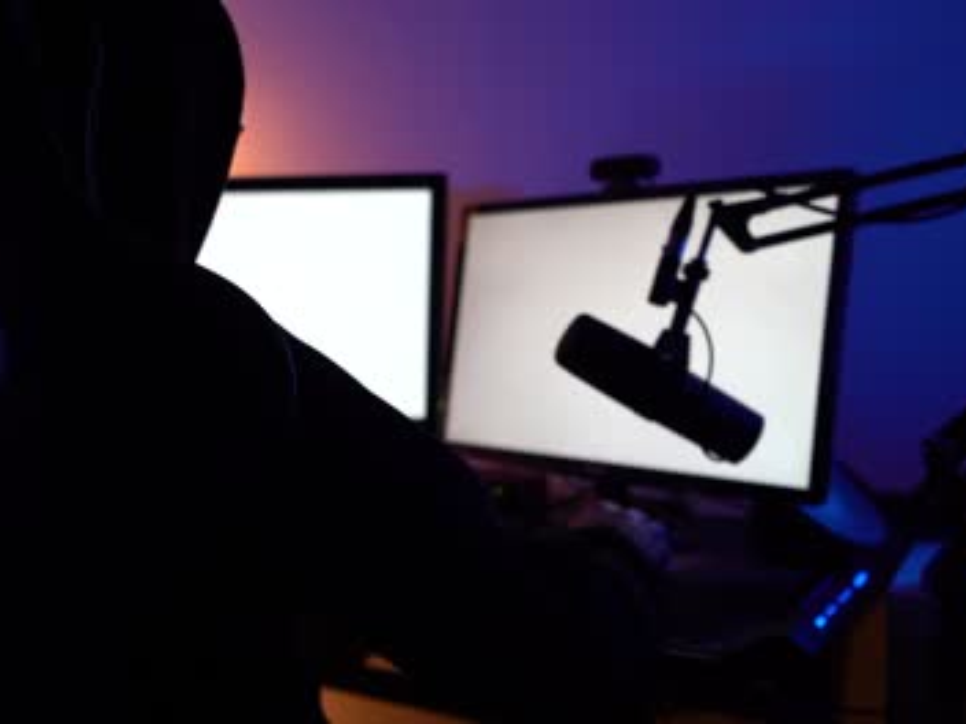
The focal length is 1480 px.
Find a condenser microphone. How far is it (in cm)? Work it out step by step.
Position in the image: (660, 388)
Edge pixels: (563, 333), (756, 442)
Size in pixels = √((756 - 563)² + (442 - 333)²) = 222 px
Real size ≈ 20.1 cm
Distance from the camera = focal length · real size / size in pixels = 1480 · 20.1 / 222 = 134.0 cm
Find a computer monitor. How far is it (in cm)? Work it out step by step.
Position in the image: (616, 289)
Edge pixels: (454, 327), (838, 344)
Size in pixels = √((838 - 454)² + (344 - 327)²) = 384 px
Real size ≈ 44.9 cm
Distance from the camera = focal length · real size / size in pixels = 1480 · 44.9 / 384 = 173.1 cm
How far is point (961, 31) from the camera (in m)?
1.711
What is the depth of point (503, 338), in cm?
184.2
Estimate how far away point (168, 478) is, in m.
1.004
